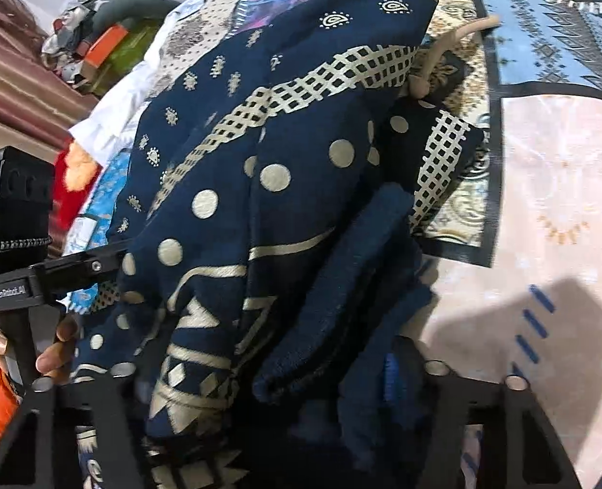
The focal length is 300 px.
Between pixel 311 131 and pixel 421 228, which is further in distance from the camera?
pixel 421 228

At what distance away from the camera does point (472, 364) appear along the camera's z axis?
3.63 inches

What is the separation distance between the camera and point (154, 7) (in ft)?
3.334

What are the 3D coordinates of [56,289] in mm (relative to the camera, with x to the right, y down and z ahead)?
(-125, 26, 113)

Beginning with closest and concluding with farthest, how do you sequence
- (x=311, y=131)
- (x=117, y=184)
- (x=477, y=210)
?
(x=311, y=131) → (x=477, y=210) → (x=117, y=184)

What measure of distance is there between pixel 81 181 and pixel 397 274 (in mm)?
650

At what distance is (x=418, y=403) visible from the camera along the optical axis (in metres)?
0.068

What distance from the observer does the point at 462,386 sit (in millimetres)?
67

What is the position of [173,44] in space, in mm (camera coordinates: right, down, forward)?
(-232, -374, 424)

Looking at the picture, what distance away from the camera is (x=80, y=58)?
1116mm

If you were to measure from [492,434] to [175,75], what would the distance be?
1.802 ft

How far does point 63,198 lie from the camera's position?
1.639 ft

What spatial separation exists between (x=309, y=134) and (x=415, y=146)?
0.171 feet

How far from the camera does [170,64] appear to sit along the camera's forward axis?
1.378ft

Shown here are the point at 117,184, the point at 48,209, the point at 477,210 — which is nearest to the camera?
the point at 477,210

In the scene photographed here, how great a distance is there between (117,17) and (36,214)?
1.520m

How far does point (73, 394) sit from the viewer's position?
5.9 centimetres

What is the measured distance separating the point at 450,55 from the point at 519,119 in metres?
0.052

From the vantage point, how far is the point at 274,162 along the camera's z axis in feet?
0.262

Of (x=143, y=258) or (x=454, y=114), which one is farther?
(x=454, y=114)

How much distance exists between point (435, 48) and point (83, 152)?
26.34 inches

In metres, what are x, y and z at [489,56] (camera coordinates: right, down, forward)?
(0.097, -0.091, 0.103)

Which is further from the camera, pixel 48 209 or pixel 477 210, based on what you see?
pixel 48 209
